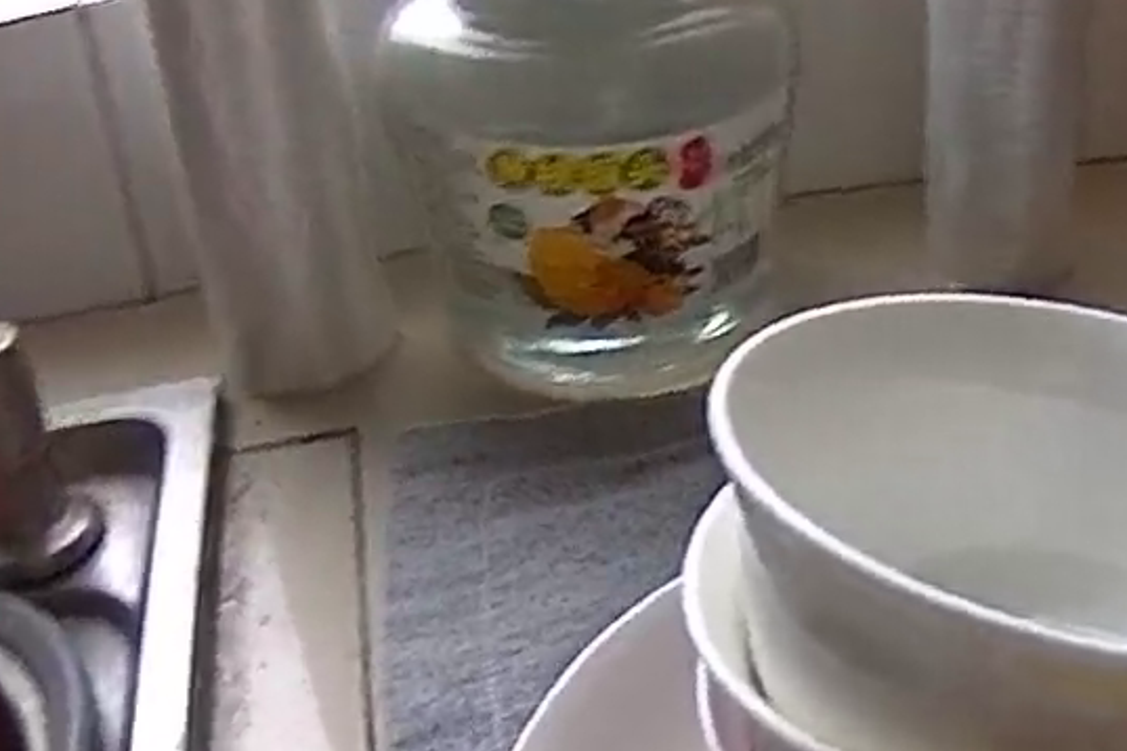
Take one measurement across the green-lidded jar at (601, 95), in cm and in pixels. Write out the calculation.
Physical size ≈ 11.2 cm
Opposite edges: (403, 158), (791, 35)
Apparent size = √((791 − 403)² + (158 − 35)²) = 407 px
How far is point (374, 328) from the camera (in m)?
0.472
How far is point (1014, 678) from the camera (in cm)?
17.5
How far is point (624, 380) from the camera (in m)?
0.443
